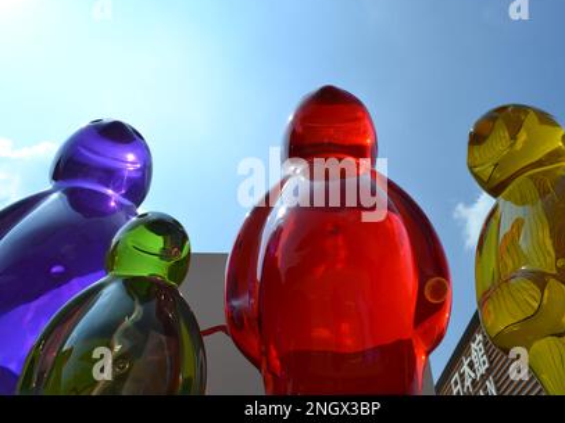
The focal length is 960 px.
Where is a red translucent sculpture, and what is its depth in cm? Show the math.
Location: (336, 266)
Edges: (325, 89), (344, 391)
Apparent size = √((344 - 325)² + (391 - 89)²) = 303 px
Physical size ≈ 130.7 cm
Distance = focal length × physical size / apparent size = 960 × 130.7 / 303 = 414.1 cm
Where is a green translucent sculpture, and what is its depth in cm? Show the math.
Location: (125, 323)
Edges: (71, 394), (188, 237)
Apparent size = √((188 - 71)² + (394 - 237)²) = 196 px
Physical size ≈ 83.2 cm
Distance = focal length × physical size / apparent size = 960 × 83.2 / 196 = 407.5 cm
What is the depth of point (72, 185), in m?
5.32
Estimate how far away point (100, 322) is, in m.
4.08
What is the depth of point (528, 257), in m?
4.20
